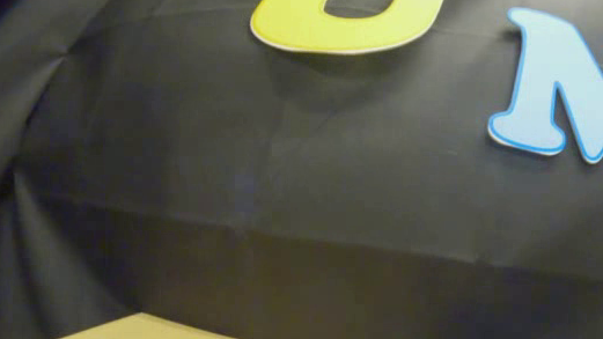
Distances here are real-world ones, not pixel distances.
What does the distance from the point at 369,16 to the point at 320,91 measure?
0.559 feet

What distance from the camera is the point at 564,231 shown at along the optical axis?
42.6 centimetres

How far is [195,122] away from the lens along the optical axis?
0.58m

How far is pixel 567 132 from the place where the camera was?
46.6 cm

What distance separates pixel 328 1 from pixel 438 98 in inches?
11.27

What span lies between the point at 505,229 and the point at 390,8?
1.475 ft

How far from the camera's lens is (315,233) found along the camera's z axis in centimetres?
50.6

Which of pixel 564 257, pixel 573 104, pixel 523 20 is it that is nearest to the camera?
pixel 564 257

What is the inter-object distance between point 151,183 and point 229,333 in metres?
0.29

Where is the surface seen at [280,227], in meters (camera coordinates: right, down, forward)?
(-0.030, 0.089, 0.517)

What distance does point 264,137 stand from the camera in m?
0.55

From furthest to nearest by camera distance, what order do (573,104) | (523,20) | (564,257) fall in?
(523,20)
(573,104)
(564,257)

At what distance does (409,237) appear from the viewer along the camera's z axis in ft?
1.56

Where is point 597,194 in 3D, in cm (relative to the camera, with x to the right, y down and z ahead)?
(43.7, 1.9, 42.7)

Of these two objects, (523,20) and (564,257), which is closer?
(564,257)

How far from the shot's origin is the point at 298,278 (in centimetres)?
50.2

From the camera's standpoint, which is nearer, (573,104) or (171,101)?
(573,104)

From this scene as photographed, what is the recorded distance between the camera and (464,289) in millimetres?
444

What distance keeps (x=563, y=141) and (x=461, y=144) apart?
164mm

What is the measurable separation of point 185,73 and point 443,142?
0.45 meters

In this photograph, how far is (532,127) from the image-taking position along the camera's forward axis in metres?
0.48

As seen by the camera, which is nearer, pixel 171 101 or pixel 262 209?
pixel 262 209

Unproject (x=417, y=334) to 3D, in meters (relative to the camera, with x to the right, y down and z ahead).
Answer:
(0.153, 0.262, 0.449)
